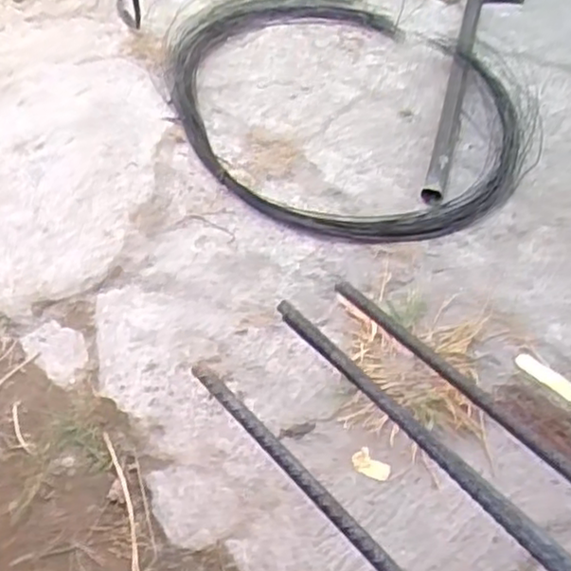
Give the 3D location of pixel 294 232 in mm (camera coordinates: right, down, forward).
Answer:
(9, -52, 701)

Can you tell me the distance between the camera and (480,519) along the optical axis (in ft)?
1.698

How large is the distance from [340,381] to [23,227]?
0.332 m

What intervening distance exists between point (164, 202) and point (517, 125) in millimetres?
408

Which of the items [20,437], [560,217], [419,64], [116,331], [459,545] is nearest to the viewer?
[459,545]

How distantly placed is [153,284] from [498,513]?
393 mm

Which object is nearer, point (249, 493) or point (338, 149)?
point (249, 493)

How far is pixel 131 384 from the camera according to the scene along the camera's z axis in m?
0.577

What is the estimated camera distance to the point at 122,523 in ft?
1.692

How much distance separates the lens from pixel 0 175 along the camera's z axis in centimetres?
71.7

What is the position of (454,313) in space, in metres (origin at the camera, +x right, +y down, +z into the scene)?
(0.153, 0.026, 0.643)

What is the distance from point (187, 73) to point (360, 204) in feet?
0.834

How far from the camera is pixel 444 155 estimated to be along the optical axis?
0.749m

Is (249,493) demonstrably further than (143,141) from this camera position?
No

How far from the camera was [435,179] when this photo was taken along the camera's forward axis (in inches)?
28.33

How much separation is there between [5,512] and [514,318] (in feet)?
1.481

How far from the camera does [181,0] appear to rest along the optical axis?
0.936m

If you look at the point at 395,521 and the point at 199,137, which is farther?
the point at 199,137

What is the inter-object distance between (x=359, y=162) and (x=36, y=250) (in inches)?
13.56

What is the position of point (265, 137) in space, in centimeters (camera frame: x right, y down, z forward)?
(-2.2, -16.2, 78.4)

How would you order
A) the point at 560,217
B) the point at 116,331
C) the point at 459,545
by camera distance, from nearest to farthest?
the point at 459,545 < the point at 116,331 < the point at 560,217

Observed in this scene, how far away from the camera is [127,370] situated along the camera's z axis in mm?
587

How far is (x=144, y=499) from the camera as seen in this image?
0.523 m
